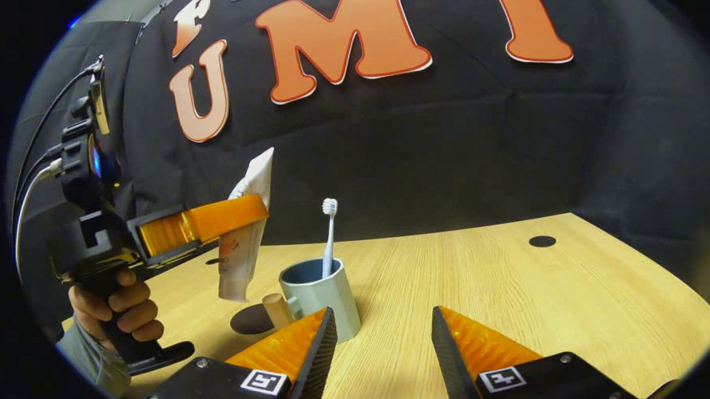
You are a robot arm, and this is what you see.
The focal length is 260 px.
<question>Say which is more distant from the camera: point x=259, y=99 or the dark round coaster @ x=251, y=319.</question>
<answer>point x=259, y=99</answer>
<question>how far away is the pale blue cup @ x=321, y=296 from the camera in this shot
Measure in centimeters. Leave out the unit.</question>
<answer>23.1</answer>
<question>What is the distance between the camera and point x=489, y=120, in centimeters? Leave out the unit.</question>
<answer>42.3</answer>
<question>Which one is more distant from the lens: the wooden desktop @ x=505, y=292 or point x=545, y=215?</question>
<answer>point x=545, y=215</answer>
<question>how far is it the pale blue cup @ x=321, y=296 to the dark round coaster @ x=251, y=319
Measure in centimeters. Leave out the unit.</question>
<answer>17.1</answer>
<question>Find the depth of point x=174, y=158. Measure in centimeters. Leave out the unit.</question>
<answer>70.6</answer>
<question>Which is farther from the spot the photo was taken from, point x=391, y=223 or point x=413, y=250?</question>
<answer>point x=391, y=223</answer>
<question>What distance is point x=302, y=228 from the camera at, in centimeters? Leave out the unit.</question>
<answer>66.3</answer>
